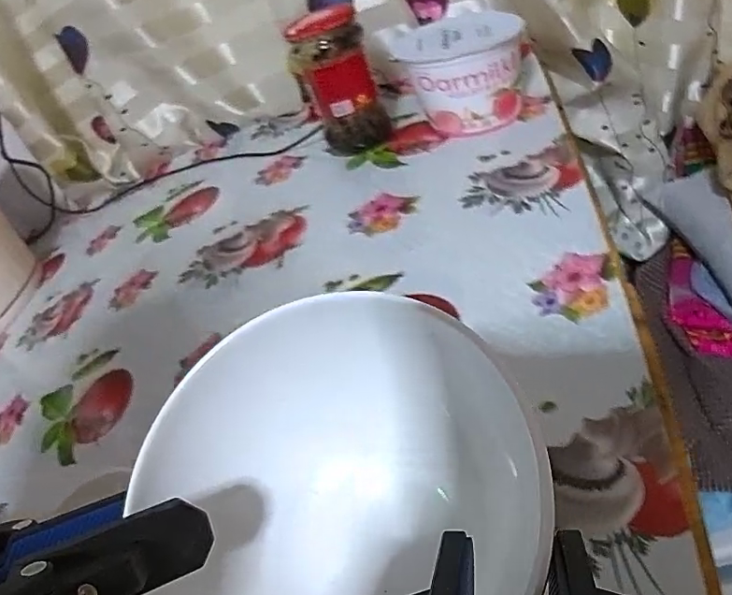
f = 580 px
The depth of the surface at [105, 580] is 11.2 centimeters.
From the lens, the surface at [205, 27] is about 58.7 centimeters away.
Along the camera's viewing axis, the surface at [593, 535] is 21.0 centimeters out.
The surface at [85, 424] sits 40.0 centimeters from the camera.
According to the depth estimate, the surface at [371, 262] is 39.9 centimeters from the camera.
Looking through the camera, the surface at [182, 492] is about 15.4 centimeters away.
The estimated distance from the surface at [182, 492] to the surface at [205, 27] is 58.0 centimeters.
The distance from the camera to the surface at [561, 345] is 28.7 centimeters.
